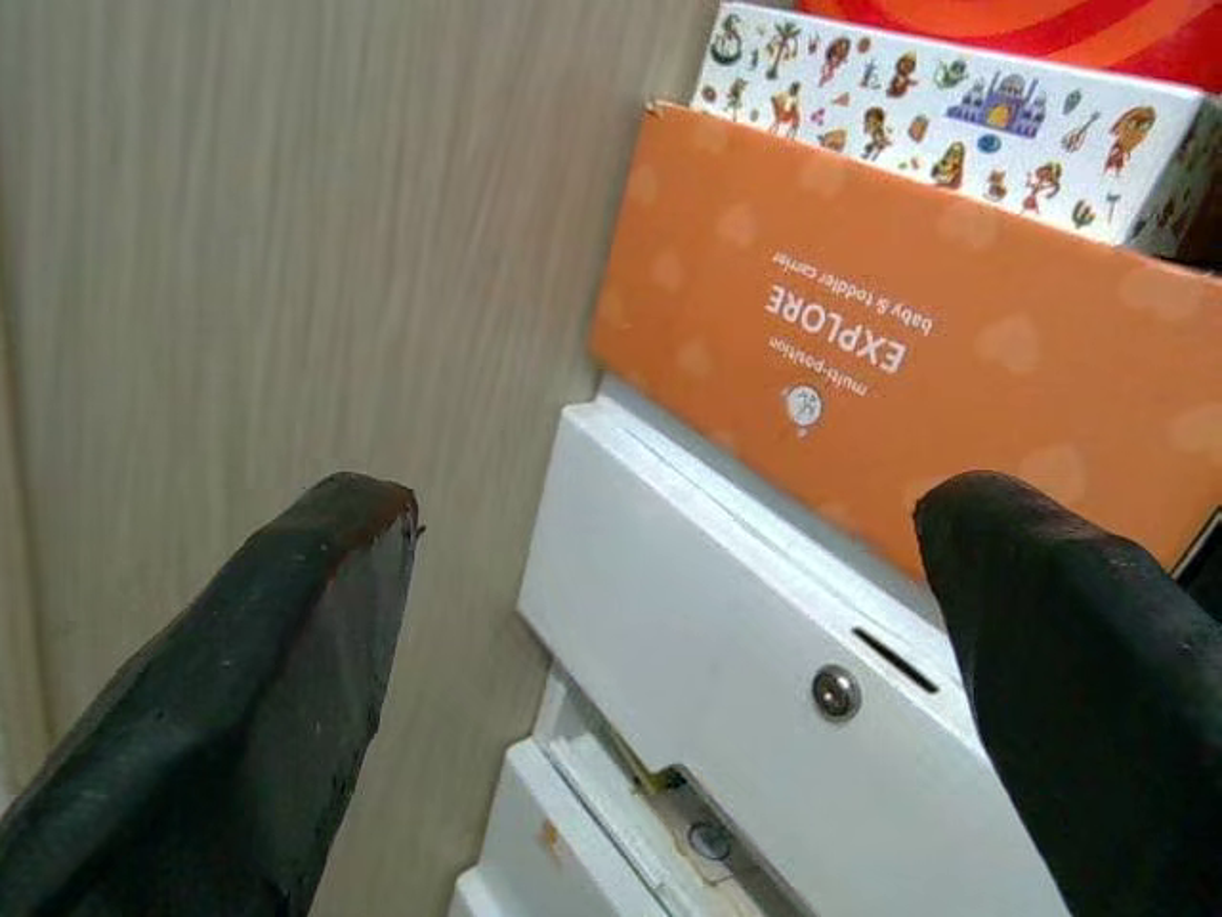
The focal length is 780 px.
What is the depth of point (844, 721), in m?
0.29
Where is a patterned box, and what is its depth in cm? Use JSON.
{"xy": [1110, 157], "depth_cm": 23.6}
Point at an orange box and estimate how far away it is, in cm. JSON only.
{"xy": [871, 333], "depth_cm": 27.6}
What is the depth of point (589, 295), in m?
0.38
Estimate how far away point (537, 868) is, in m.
0.51
